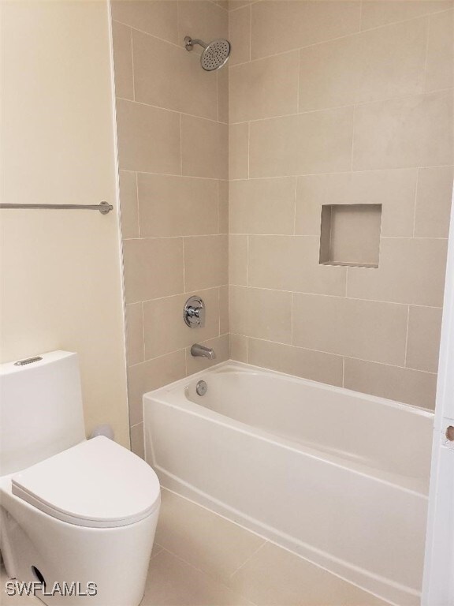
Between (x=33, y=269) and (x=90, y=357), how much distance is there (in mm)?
477

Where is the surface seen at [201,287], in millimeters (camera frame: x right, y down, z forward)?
(-144, -87, 2500)

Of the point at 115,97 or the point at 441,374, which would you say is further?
the point at 115,97

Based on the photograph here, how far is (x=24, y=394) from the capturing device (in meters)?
1.63

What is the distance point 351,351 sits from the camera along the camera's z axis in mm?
2271

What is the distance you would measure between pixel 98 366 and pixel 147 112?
120cm

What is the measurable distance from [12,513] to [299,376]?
5.02 ft

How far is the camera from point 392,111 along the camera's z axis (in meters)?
1.98

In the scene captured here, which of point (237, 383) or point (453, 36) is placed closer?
point (453, 36)

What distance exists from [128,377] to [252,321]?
0.82 meters

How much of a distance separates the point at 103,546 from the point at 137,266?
119 cm

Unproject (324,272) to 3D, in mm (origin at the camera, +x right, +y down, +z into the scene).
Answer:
(504, -157, 2297)

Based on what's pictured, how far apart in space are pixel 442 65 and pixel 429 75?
6 centimetres

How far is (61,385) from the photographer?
68.9 inches

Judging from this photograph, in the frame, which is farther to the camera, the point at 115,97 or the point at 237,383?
the point at 237,383

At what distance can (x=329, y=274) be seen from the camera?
2.28m

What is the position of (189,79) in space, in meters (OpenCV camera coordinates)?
(-0.19, -1.14, 2.25)

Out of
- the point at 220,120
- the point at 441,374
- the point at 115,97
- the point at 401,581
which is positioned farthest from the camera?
the point at 220,120

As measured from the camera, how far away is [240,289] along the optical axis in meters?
2.65

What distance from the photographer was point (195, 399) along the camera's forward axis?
8.05ft

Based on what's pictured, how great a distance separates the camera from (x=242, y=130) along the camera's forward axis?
248 centimetres

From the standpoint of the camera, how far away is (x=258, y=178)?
246 centimetres

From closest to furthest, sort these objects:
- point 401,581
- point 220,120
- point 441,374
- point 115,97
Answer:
point 441,374 → point 401,581 → point 115,97 → point 220,120
